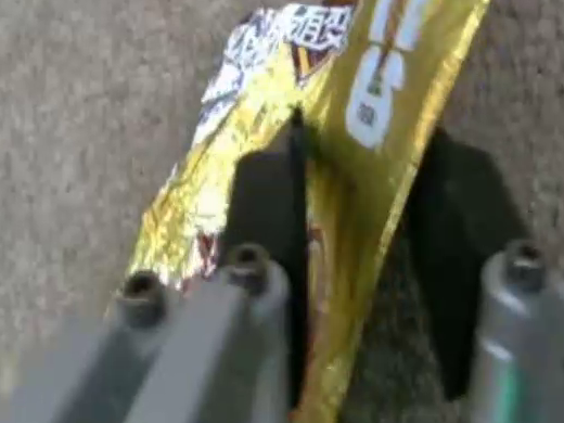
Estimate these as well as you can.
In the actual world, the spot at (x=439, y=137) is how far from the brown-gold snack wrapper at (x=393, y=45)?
About 16 millimetres
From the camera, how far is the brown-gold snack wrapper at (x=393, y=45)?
About 101 millimetres
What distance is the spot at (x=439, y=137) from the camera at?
About 102 millimetres
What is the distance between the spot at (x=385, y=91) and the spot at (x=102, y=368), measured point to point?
About 61 millimetres
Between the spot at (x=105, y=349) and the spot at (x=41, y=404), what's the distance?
About 10 millimetres
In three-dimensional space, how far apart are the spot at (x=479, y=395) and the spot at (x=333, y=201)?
About 39 millimetres
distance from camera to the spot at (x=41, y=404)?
About 65 millimetres
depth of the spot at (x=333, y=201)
About 108 millimetres
